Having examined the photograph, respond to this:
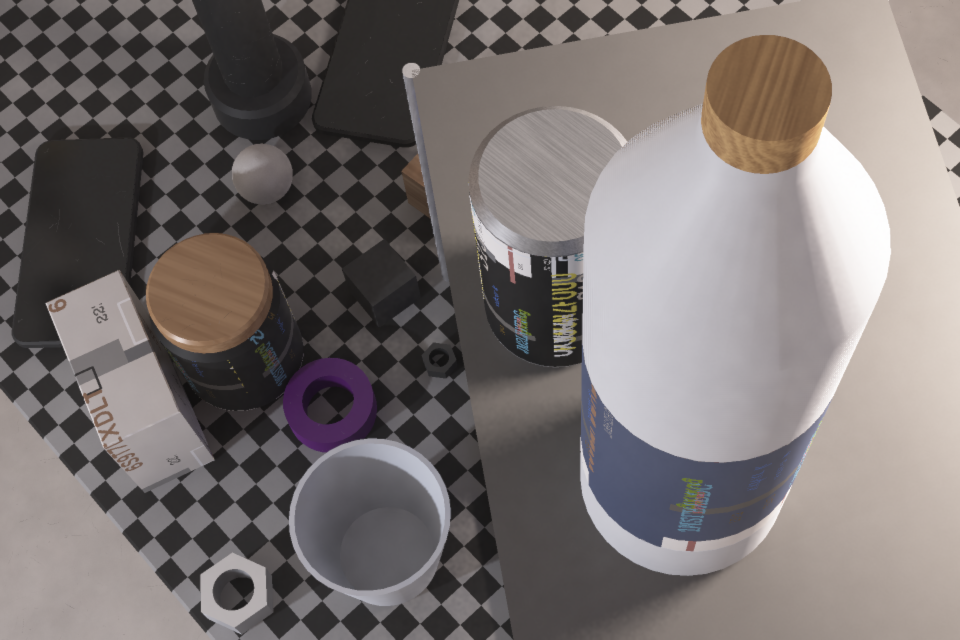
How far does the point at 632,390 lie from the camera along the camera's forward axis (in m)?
0.449

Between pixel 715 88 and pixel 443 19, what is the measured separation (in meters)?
0.687

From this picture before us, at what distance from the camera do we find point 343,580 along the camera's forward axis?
33.52 inches

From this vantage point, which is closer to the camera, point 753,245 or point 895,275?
point 753,245

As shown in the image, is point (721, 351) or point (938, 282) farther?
point (938, 282)

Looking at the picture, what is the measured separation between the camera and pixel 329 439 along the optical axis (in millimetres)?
886

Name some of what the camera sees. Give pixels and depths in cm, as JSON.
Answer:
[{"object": "block", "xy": [381, 283], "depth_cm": 91.0}, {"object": "ball", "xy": [262, 174], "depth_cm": 94.3}]

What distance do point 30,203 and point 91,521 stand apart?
717 millimetres

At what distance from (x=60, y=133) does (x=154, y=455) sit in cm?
27.4

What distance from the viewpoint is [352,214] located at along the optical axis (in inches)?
38.14

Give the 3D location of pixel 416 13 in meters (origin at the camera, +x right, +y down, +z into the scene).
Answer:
(-0.044, -0.214, 1.020)

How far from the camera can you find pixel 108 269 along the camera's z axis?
95.4 centimetres

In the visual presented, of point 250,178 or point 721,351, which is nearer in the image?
point 721,351

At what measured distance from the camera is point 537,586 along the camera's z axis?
620 mm

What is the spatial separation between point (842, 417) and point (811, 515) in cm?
4.7

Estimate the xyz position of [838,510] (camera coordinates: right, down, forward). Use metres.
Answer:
(0.154, 0.082, 0.626)

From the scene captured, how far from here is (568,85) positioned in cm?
71.9

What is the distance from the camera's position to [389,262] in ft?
3.004
